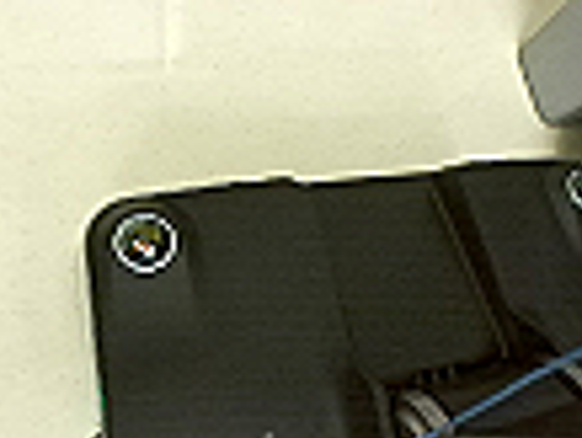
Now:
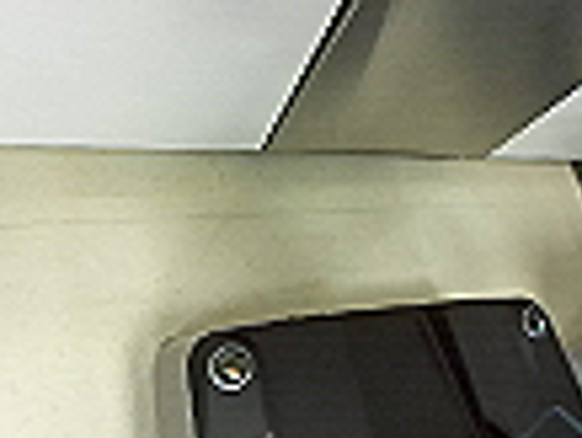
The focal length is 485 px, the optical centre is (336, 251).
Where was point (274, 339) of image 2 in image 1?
[212, 208]
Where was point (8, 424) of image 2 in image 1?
out of view
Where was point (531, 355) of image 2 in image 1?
[576, 229]
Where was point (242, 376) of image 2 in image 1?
[162, 254]
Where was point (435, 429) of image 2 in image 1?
[439, 324]
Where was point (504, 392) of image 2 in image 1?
[536, 276]
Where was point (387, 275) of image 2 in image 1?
[399, 150]
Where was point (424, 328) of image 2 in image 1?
[431, 199]
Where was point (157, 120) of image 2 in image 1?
out of view
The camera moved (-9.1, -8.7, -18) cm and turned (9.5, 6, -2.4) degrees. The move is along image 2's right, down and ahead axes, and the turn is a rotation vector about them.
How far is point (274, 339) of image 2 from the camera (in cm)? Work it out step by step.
In image 1: (212, 208)
Lens distortion: small
Corrected for the turn = (212, 208) rotated by (-9.5, -6, 2.4) degrees = (157, 282)
Disparity in x = 157 - 274 = -117 px
Pixels from centre = 157 - 336 = -179 px
Depth = (focal length * move right - pixels from centre * move ahead) / disparity = (485 * (-9.1) - (-179) * (-18)) / (-117) = (-4413.5 - 3222) / (-117) = -7635.5 / (-117) = 65.3 cm
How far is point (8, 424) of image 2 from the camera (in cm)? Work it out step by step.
In image 1: out of view, so can't triangulate
Estimated depth: about 73.9 cm
